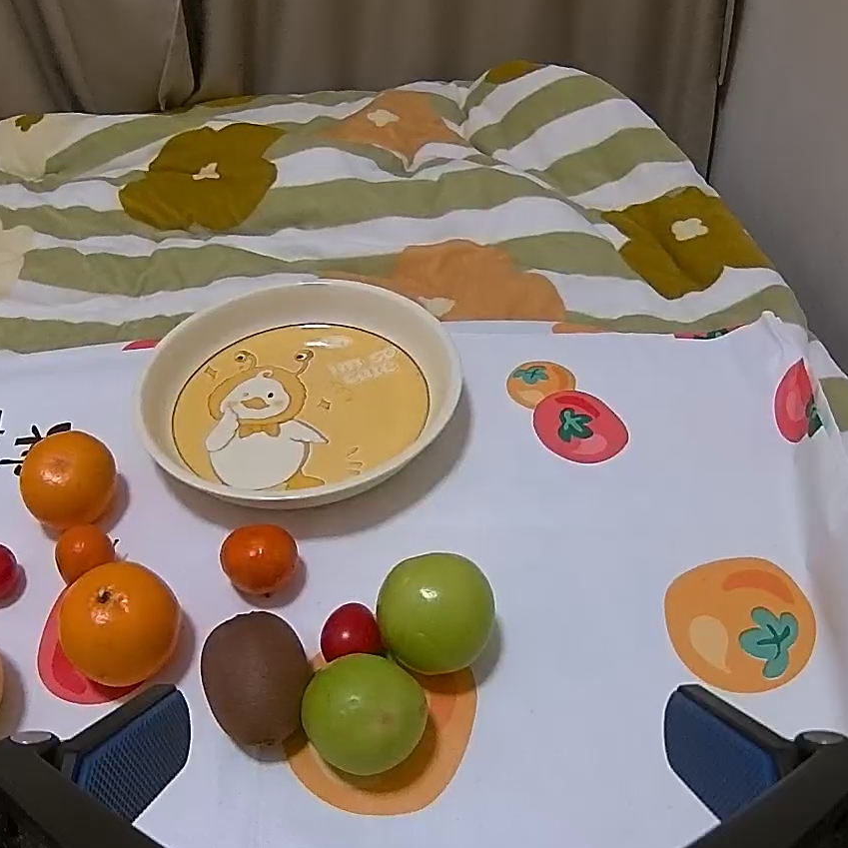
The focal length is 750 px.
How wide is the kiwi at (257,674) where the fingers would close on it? Something like 5.0 cm.
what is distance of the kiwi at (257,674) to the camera I'd estimate 32.0 cm.
